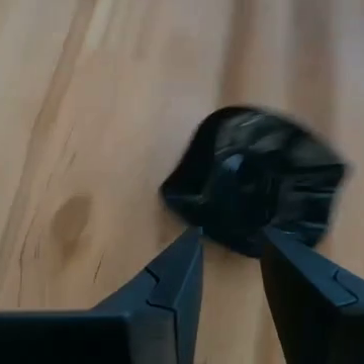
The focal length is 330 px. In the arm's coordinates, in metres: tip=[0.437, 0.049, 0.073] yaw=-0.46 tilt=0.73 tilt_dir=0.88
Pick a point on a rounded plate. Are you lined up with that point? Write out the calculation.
Rounded plate: pixel (264, 173)
Where the gripper would land, going straight down: (195, 263)
Error right in the image ~ 0.033 m
Error up in the image ~ 0.045 m
Image right, in the arm's axes = (cos(yaw), sin(yaw)) = (cos(-0.46), sin(-0.46)) = (0.896, -0.444)
Image up, in the arm's axes = (-sin(yaw), cos(yaw)) = (0.444, 0.896)
Move = error right * image right + error up * image up = 0.033 * (0.896, -0.444) + 0.045 * (0.444, 0.896) = (0.050, 0.026) m
Target = tip + move = (0.437, 0.049) + (0.050, 0.026) = (0.487, 0.075) m
Length of the move = sqrt(0.050**2 + 0.026**2) = 0.056 m
Lined up (within 0.02 m)? 0.056 >= 0.02, so no
